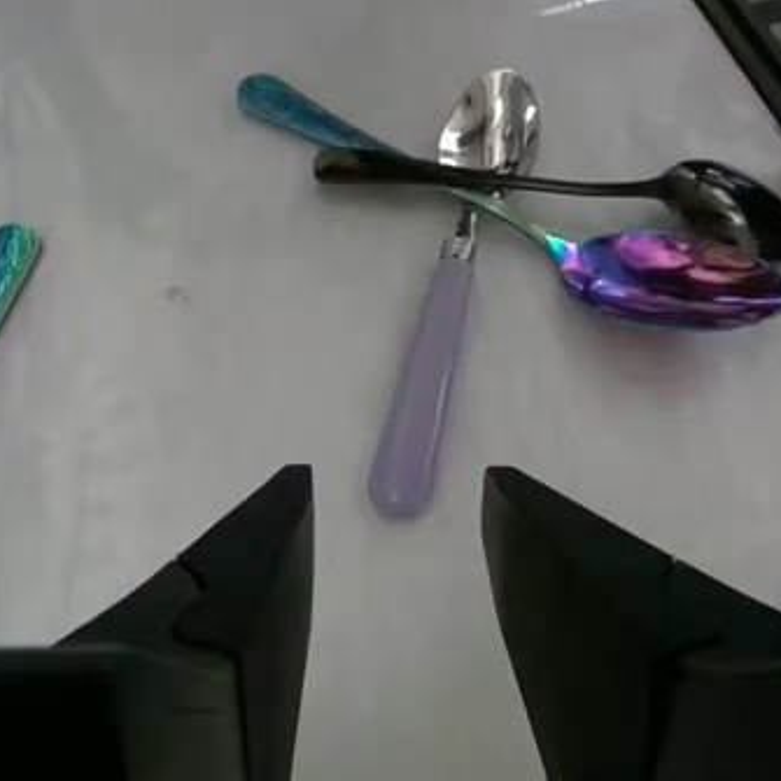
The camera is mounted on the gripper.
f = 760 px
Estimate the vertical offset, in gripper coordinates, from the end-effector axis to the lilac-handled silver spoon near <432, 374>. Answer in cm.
3.2 down

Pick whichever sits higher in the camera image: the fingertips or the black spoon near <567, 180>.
the black spoon near <567, 180>

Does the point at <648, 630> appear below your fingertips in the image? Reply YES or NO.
YES

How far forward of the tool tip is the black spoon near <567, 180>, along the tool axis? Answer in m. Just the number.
0.193

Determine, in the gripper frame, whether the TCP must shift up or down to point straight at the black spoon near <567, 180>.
up

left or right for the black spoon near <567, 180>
right

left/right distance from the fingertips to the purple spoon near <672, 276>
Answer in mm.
98 to the right

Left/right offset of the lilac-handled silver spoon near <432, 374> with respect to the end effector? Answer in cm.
2.4 to the right

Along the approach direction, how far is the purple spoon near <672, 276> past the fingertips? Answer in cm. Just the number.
13.8

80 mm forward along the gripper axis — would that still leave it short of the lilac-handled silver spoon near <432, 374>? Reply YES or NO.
YES

